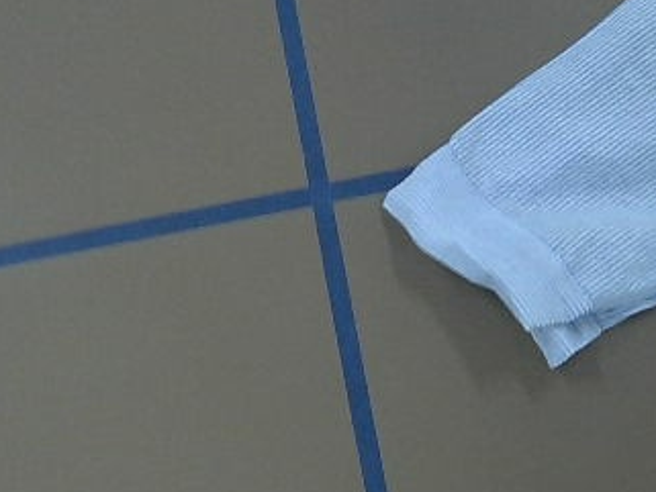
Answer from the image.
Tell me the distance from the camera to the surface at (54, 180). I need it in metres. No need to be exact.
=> 0.45
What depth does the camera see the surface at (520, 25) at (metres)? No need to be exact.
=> 0.46
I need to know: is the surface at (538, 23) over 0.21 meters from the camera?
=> Yep
